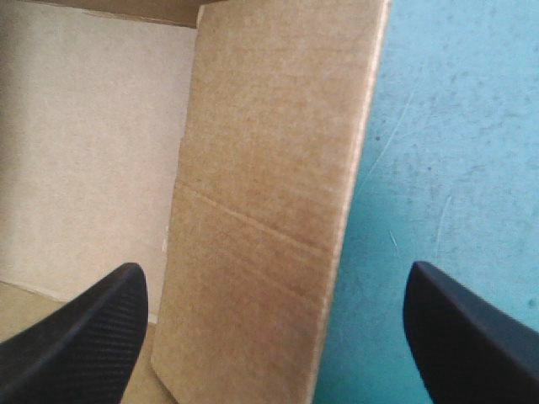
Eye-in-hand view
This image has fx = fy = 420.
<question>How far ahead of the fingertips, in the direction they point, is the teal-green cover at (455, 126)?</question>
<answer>4.5 in</answer>
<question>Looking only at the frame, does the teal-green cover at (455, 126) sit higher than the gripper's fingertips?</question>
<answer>yes</answer>
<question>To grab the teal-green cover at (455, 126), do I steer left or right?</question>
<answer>right</answer>
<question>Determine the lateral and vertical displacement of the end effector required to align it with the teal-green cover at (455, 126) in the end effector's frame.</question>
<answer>3.8 in to the right, 0.9 in up</answer>
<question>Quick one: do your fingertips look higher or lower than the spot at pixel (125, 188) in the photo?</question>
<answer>lower</answer>
